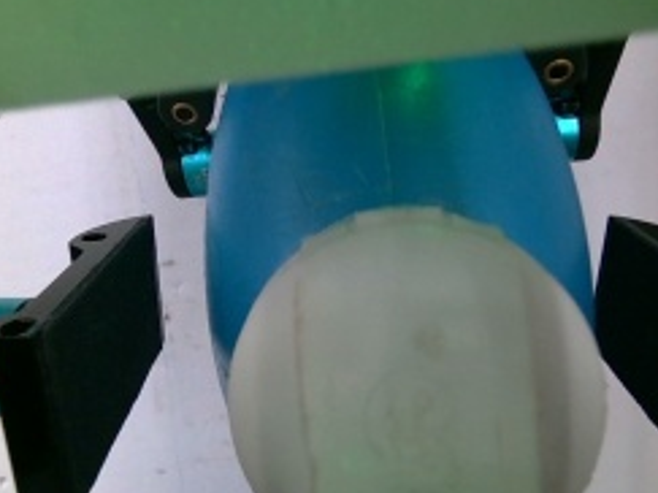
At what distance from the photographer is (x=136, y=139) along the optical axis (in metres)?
0.336

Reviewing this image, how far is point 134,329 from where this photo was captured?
0.116 meters

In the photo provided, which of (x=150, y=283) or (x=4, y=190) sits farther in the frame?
(x=4, y=190)

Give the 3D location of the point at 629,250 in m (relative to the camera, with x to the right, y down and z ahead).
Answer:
(0.061, 0.001, 0.120)

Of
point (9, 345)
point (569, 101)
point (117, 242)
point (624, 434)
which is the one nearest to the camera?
point (9, 345)

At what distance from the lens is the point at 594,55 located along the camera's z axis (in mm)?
126

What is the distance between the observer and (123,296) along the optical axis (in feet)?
0.366

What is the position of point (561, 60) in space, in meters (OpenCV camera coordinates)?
(0.050, -0.040, 0.126)

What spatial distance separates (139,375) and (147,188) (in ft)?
0.774

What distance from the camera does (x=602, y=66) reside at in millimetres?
128

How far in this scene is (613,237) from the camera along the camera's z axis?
0.412 feet

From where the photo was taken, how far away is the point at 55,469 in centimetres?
8.9

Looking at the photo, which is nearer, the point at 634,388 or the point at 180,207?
the point at 634,388

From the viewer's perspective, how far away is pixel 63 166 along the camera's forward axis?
339 mm

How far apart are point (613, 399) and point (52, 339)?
1.063ft

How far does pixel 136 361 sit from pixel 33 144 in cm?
27.2

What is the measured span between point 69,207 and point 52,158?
0.098 feet
